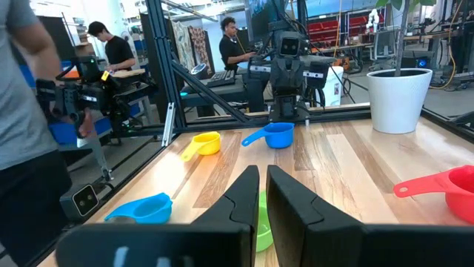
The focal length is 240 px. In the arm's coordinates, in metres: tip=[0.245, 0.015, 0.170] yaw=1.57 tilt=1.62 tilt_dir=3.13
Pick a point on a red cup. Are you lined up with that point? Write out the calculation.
Red cup: at (453, 182)
Where the gripper would land if lowered vertically: below the image
Gap right in the image ≈ 0.259 m
Gap up in the image ≈ 0.186 m
Image right, in the arm's axes = (cos(yaw), sin(yaw)) = (cos(1.57), sin(1.57)) = (0.001, 1.000)
Image up, in the arm's axes = (-sin(yaw), cos(yaw)) = (-1.000, 0.001)
Move = gap right × image right + gap up × image up = 0.259 × (0.001, 1.000) + 0.186 × (-1.000, 0.001) = (-0.186, 0.259) m
New position = tip + move = (0.245, 0.015) + (-0.186, 0.259) = (0.059, 0.274) m
Distance to move = √((-0.186)² + 0.259²) = 0.319 m
Lined up (within 0.02 m)? 0.319 ≥ 0.02, so no
